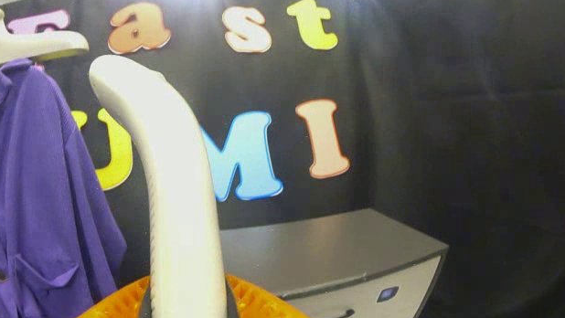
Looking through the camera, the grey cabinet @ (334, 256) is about 509mm away.
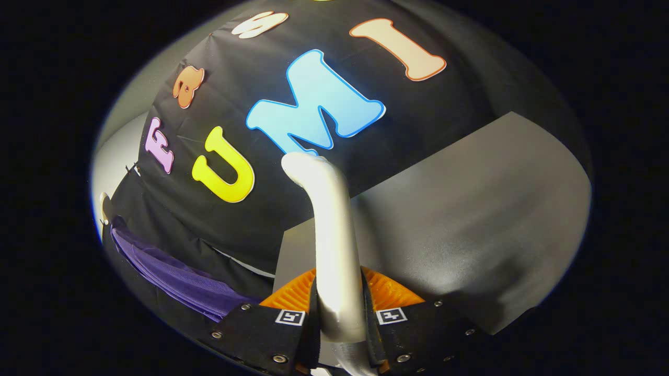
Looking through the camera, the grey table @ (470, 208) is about 136mm away.
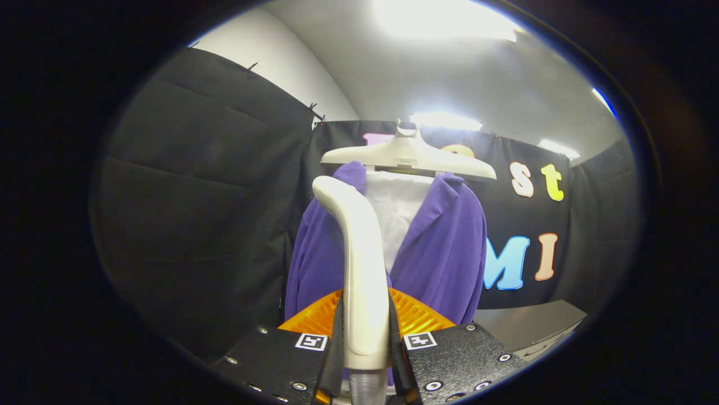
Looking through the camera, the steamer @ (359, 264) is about 118mm away.
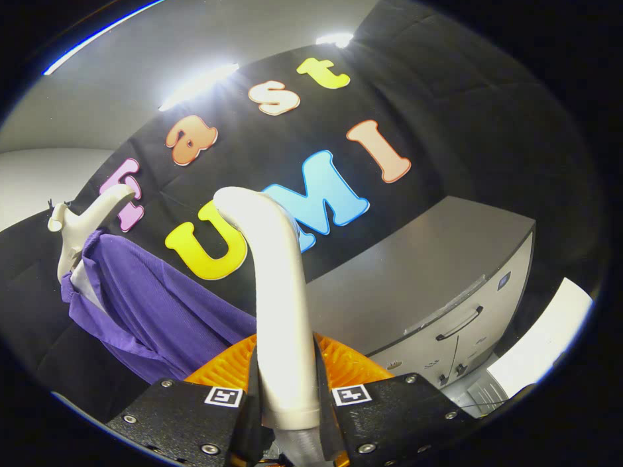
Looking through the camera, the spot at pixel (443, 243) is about 424mm away.
